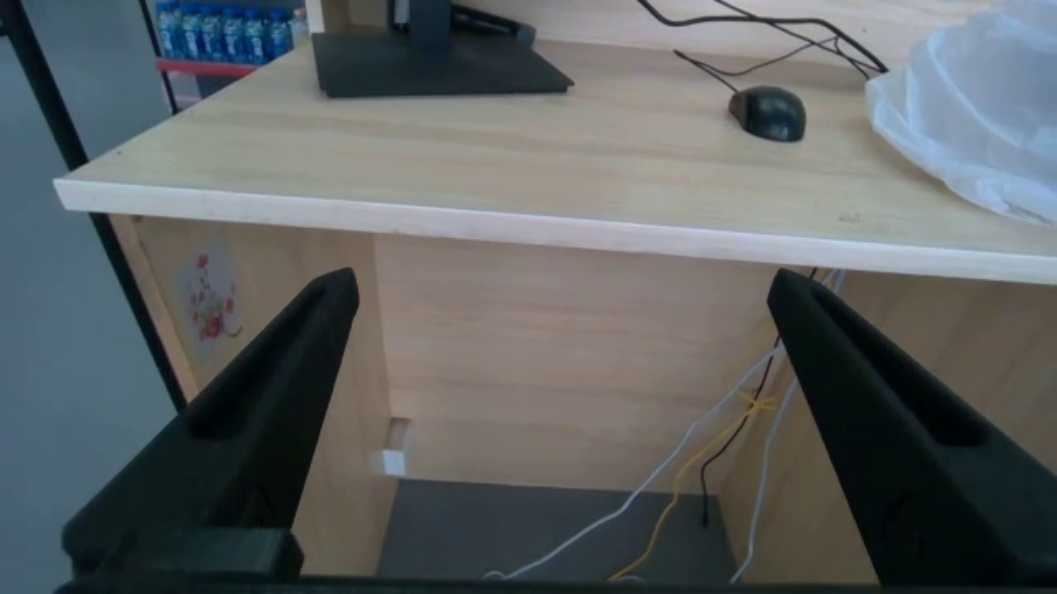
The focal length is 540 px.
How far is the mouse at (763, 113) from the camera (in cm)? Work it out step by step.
Actual span ≈ 5.8 cm
Edge pixels: (732, 113), (805, 113)
Span in pixels = 805 − 732 = 73 px
Distance from the camera = focal length × actual span ÷ span in pixels = 540 × 5.8 ÷ 73 = 42.9 cm
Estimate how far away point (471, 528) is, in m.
1.132
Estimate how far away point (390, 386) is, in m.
1.035
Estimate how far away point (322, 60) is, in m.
0.479
